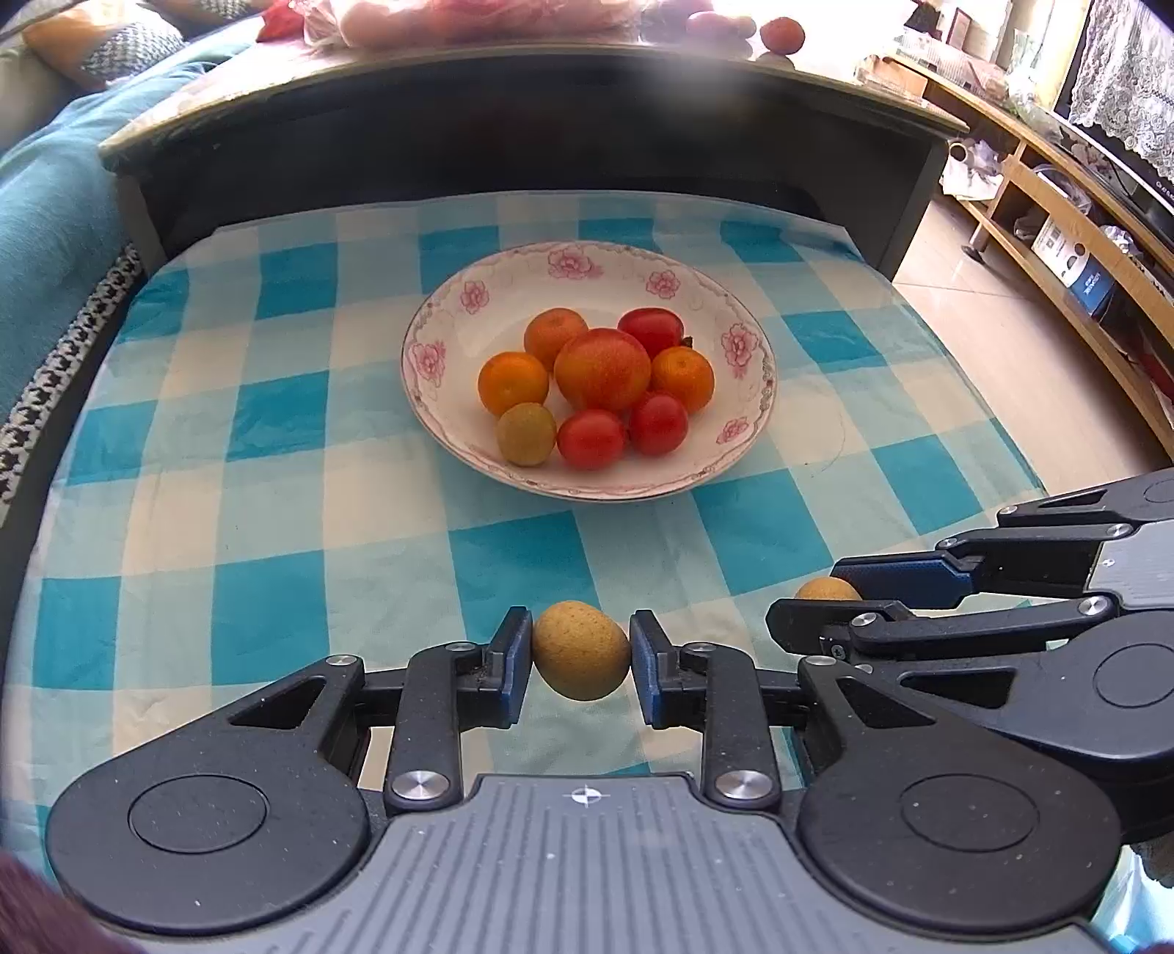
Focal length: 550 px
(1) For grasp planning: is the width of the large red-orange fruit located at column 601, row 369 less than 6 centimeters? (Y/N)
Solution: Y
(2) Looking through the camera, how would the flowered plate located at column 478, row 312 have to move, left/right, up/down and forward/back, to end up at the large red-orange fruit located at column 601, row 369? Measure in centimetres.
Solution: 6.7 centimeters right, 4.6 centimeters down, 5.1 centimeters back
